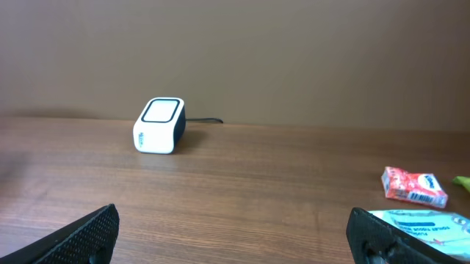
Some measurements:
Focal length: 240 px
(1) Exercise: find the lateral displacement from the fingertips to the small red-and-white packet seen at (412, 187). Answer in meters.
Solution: Right: 0.270 meters
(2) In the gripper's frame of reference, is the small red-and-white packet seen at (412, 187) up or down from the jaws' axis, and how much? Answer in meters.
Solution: Down: 0.154 meters
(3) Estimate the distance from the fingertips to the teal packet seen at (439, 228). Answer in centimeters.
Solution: ~32.6 centimeters
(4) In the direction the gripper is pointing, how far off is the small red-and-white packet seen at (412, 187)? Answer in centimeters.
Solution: ~22.0 centimeters
